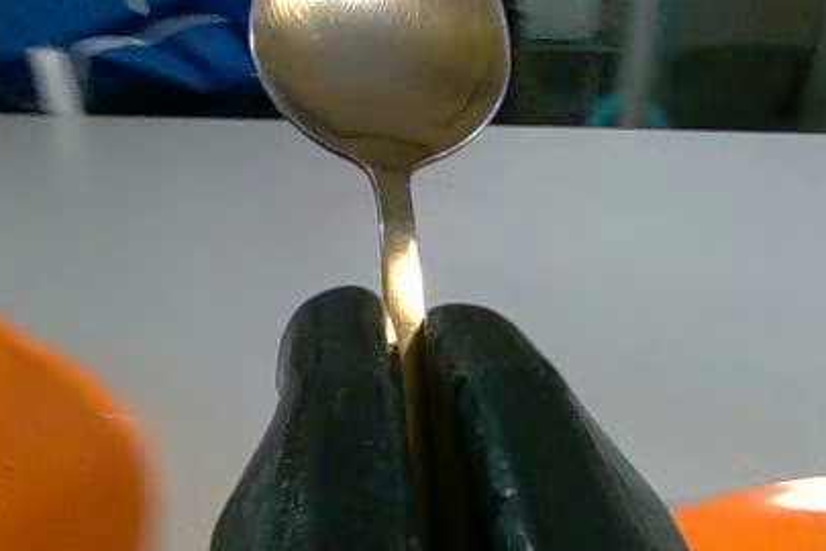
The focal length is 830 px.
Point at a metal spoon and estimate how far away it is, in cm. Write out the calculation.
Position in the image: (378, 25)
Edges: (326, 146), (509, 55)
Span in pixels = √((509 − 326)² + (146 − 55)²) = 204 px
Physical span ≈ 3.3 cm
Depth = focal length × physical span / span in pixels = 830 × 3.3 / 204 = 13.4 cm
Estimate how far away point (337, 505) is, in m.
0.061
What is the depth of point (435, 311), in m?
0.097
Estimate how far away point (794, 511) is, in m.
0.232
